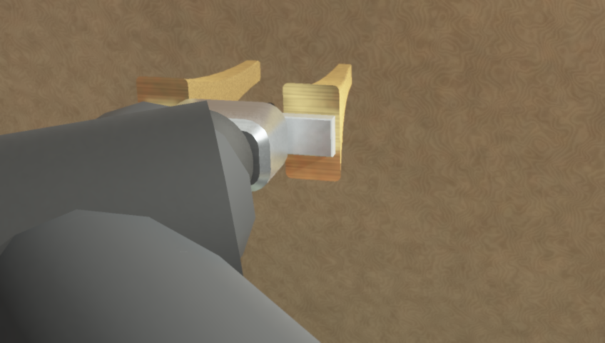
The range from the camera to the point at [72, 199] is 245 mm.
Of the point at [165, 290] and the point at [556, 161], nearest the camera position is the point at [165, 290].
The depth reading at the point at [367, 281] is 774 mm.
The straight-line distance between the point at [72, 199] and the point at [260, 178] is 145 mm.
